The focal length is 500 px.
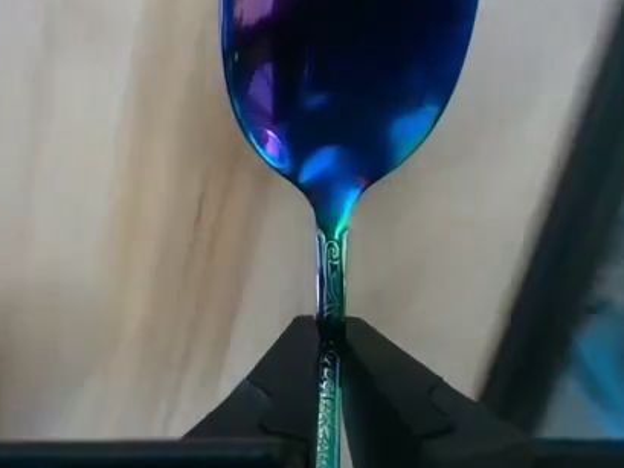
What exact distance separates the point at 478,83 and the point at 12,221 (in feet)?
0.354

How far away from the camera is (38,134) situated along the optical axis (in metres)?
0.103

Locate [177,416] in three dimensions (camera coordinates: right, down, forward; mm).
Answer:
(-33, 45, 117)

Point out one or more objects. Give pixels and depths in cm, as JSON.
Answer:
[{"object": "iridescent purple-blue spoon", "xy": [348, 64], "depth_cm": 8.8}]

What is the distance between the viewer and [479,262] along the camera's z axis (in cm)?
12.1

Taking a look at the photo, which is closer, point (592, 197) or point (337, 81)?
point (337, 81)

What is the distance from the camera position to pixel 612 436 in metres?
0.134

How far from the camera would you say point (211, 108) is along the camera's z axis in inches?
4.22

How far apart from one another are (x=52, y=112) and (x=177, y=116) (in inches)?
1.04

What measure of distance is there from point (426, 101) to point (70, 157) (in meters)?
0.074

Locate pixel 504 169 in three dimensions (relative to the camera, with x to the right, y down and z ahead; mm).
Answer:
(45, -15, 118)

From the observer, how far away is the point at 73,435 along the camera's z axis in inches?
4.47

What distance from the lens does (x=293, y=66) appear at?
0.087 meters

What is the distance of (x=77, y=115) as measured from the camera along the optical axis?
103mm

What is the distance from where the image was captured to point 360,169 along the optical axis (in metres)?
0.094

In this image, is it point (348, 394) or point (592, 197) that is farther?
point (592, 197)

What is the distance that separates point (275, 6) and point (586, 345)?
11.1cm

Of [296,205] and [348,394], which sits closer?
[348,394]
